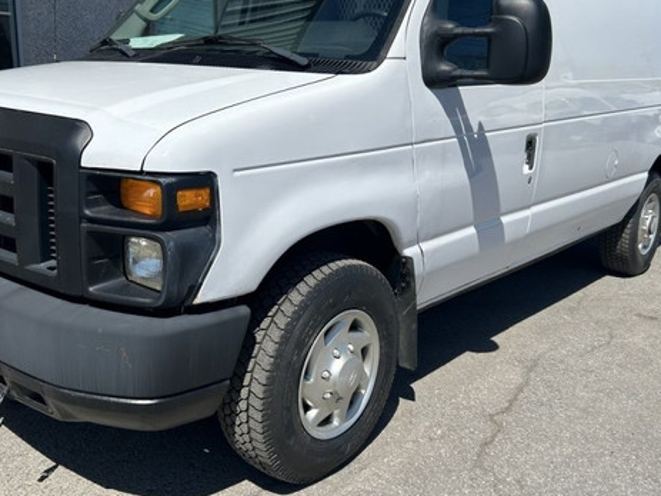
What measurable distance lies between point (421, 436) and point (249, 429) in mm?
1015

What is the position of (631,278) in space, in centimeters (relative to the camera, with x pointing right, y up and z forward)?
(241, -24, 600)

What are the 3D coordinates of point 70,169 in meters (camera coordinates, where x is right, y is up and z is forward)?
(-0.79, 0.24, 2.22)

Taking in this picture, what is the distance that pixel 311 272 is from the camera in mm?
2682

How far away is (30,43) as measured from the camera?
23.7 ft

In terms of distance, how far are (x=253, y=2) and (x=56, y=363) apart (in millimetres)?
1883

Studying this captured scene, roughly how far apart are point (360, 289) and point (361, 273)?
0.06 metres

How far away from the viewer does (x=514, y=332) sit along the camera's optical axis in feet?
15.3

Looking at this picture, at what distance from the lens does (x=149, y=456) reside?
3.09 metres

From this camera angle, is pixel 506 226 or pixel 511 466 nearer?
pixel 511 466

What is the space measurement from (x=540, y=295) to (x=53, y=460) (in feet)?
11.9

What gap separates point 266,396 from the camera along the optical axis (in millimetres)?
2553

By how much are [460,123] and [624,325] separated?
234 centimetres

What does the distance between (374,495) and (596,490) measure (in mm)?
881

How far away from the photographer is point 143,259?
2257 mm

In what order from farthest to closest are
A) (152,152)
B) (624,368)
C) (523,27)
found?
(624,368) > (523,27) > (152,152)

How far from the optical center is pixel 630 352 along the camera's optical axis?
4417mm

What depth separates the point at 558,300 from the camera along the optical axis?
5310 mm

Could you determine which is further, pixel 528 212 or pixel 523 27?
pixel 528 212

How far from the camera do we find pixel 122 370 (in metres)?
2.20

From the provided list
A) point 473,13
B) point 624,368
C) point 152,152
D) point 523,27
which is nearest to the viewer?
point 152,152

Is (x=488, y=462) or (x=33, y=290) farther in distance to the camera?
(x=488, y=462)

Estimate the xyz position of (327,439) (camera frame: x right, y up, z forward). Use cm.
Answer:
(-1, -74, 290)
